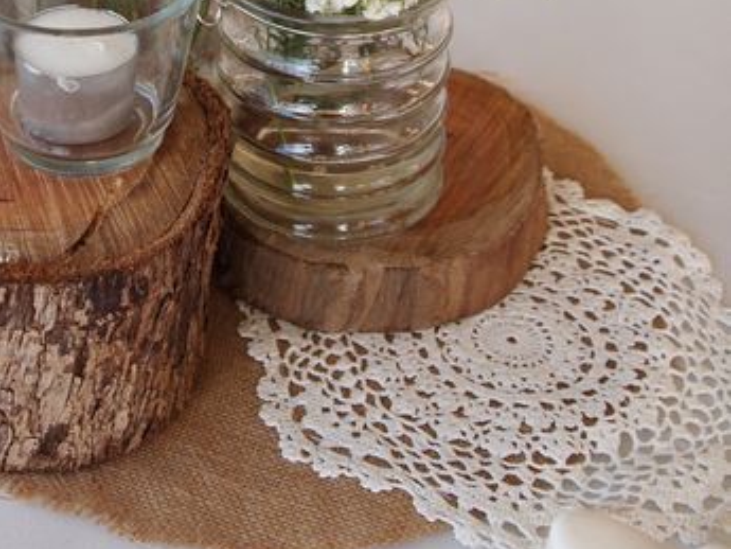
Could you work out the distance between the glass mason jar at [333, 115] and the clear glass candle holder at [81, 32]? -> roughly 12.8cm
Depth to the clear glass candle holder, please. -> Roughly 82.7cm from the viewpoint.
If I'm looking through this camera, how far away is the wooden log slice at [28, 285]? -> Approximately 81.5cm.
depth of pixel [607, 397] -> Looks like 89.4cm.
Find the depth of the glass mason jar at [333, 115]. -> Somewhere near 90.8cm.
Pixel [232, 45] or pixel [630, 47], farther from camera? -> That's pixel [630, 47].
